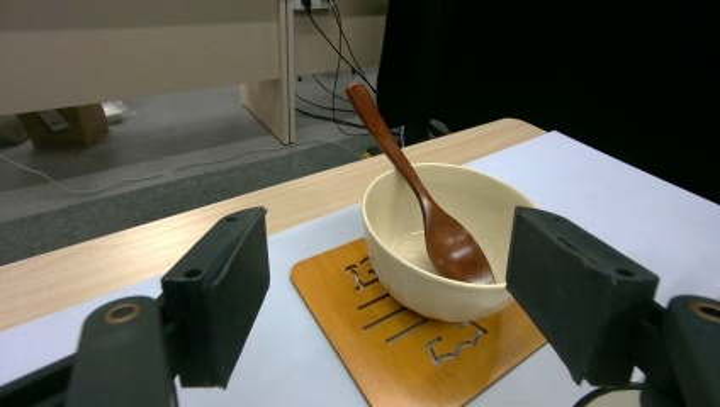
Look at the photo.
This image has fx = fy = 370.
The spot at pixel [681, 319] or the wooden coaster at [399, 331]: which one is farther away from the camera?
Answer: wooden coaster at [399, 331]
